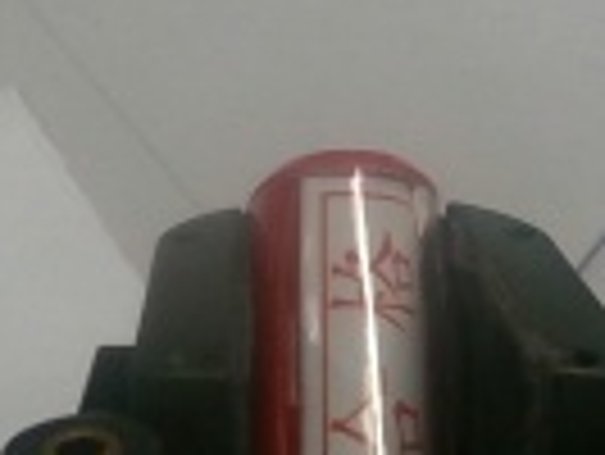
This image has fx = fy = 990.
<question>Which of point column 379, row 34 and point column 548, row 302 is at the front, depth-wise?</question>
<answer>Point column 548, row 302</answer>
<question>Depth of point column 520, row 52 from the viewer? A rough figure will do.</question>
<answer>284 mm</answer>
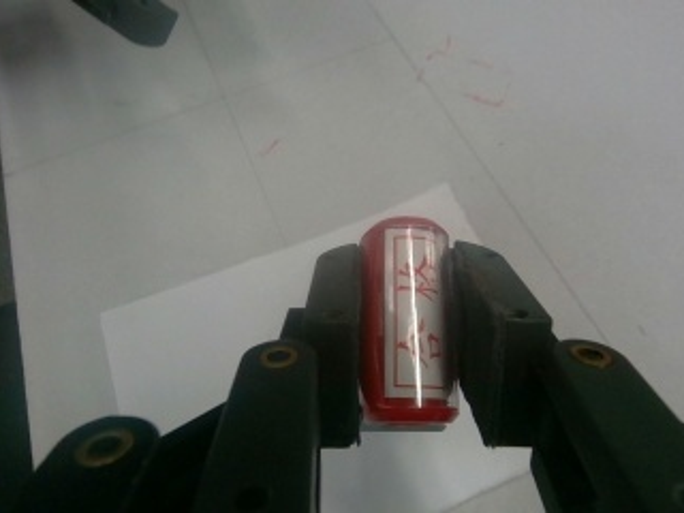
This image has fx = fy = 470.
<question>Which of point column 563, row 413 and point column 144, row 63 is at the front, depth-wise?</question>
<answer>Point column 563, row 413</answer>
<question>Depth of point column 550, row 454 from the viewer? A rough figure will do.</question>
<answer>68 mm</answer>
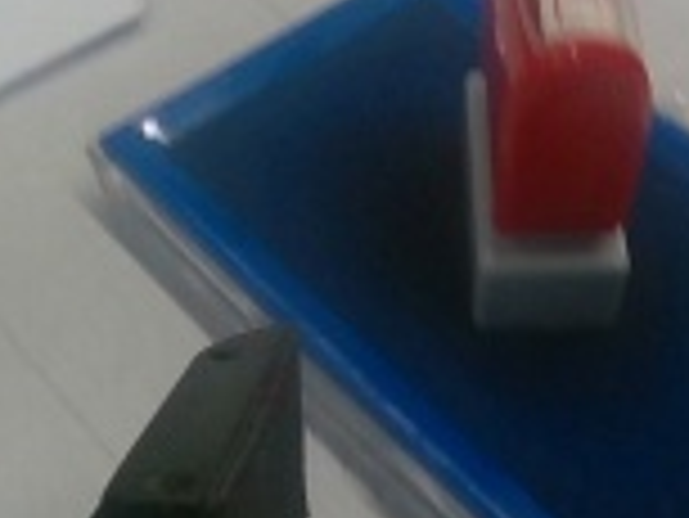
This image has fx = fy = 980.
<question>Which of point column 114, row 231 and point column 114, row 33 is at the front, depth-wise?</question>
<answer>Point column 114, row 231</answer>
<question>Depth of point column 596, row 204 from the viewer? A rough figure will do.</question>
<answer>144 mm</answer>
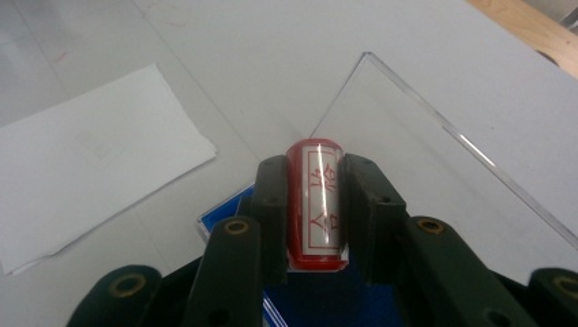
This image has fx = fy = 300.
<question>Which of point column 308, row 190 and point column 558, row 200 is at the front, depth-wise?</question>
<answer>Point column 308, row 190</answer>
<question>Depth of point column 333, row 293 from the viewer? A rough figure will do.</question>
<answer>174 mm</answer>
